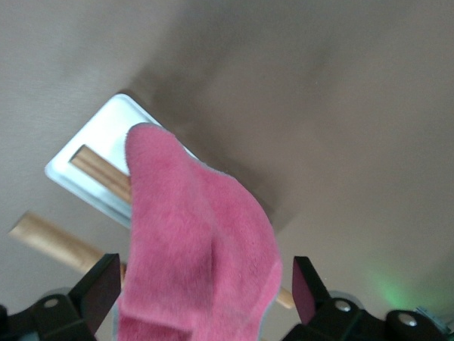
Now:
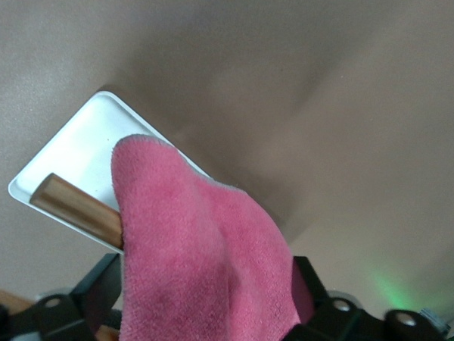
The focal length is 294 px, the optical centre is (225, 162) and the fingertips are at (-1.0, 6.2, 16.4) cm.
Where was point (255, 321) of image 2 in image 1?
[235, 274]
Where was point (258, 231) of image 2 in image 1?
[243, 208]
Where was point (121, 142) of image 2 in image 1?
[132, 128]
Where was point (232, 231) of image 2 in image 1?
[221, 206]
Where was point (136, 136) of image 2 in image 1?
[143, 123]
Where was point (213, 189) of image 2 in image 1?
[205, 172]
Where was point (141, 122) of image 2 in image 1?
[149, 118]
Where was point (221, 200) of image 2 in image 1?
[212, 182]
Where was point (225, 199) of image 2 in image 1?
[216, 181]
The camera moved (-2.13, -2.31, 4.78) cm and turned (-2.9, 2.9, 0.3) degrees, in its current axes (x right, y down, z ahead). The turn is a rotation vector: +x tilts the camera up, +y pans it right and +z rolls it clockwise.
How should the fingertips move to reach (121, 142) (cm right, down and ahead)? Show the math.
In image 1: (132, 128)
Lens distortion: small
Without the rotation = (132, 128) rotated by (2.9, -2.9, -0.3) degrees = (114, 113)
Disparity in y = 113 − 142 = -29 px
Pixels from centre = 113 − 162 = -49 px
Depth = (focal length × move down − pixels from centre × move ahead) ÷ disparity = (294 × (-2.31) − (-49) × 4.78) ÷ (-29) = (-679.14 − (-234.22)) ÷ (-29) = -444.92 ÷ (-29) = 15.3 cm
Right of the camera = (x − centre x) × depth ÷ focal length = (121 − 225) × 15.3 ÷ 294 = -5.4 cm
Down from the camera = (y − centre y) × depth ÷ focal length = (142 − 162) × 15.3 ÷ 294 = -1.0 cm
From the fingertips = (right, down, depth) − fingertips = (-5.4, -1.0, 15.3) − (-1.0, 6.2, 16.4) = (-4.4, -7.2, -1.1) cm
Between the fingers? no
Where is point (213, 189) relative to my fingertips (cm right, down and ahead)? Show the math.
In image 1: (205, 172)
Lens distortion: small
Without the rotation = (205, 172) rotated by (2.9, -2.9, -0.3) degrees = (190, 157)
Disparity in y = 157 − 189 = -32 px
Pixels from centre = 157 − 162 = -5 px
Depth = (focal length × move down − pixels from centre × move ahead) ÷ disparity = (294 × (-2.31) − (-5) × 4.78) ÷ (-32) = (-679.14 − (-23.9)) ÷ (-32) = -655.24 ÷ (-32) = 20.5 cm
Right of the camera = (x − centre x) × depth ÷ focal length = (213 − 225) × 20.5 ÷ 294 = -0.8 cm
Down from the camera = (y − centre y) × depth ÷ focal length = (189 − 162) × 20.5 ÷ 294 = 1.9 cm
From the fingertips = (right, down, depth) − fingertips = (-0.8, 1.9, 20.5) − (-1.0, 6.2, 16.4) = (0.2, -4.3, 4.1) cm
Between the fingers? no
